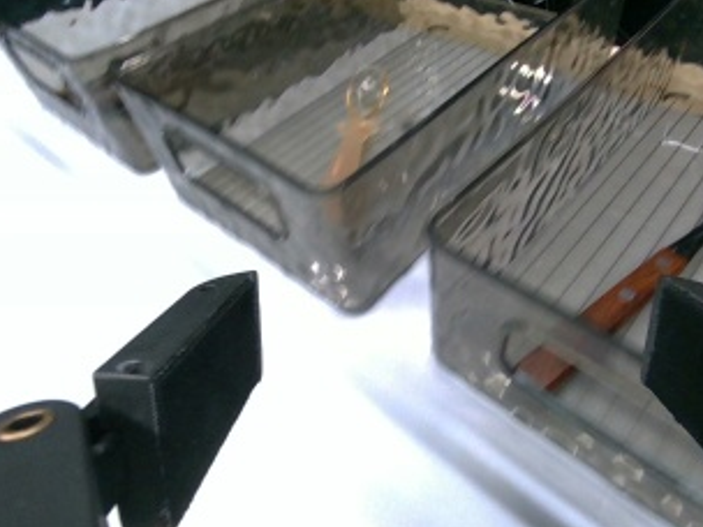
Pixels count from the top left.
At what distance from the camera does the knife at pixel column 616, row 313 appear? In inches, please.
Answer: ~7.9 in.
Quick sanity check: pixel column 3, row 387 more than 7 in out from the camera? (Y/N)
Answer: Y.
Pixel column 40, row 93 or pixel column 315, row 481: which one is farther away from the camera?
Answer: Pixel column 40, row 93.
From where the camera stands, is pixel column 385, row 458 or pixel column 121, row 375 closer?
Answer: Pixel column 121, row 375.
How far does the camera sit from pixel column 502, row 216? In inches, please.
Answer: ~7.7 in.
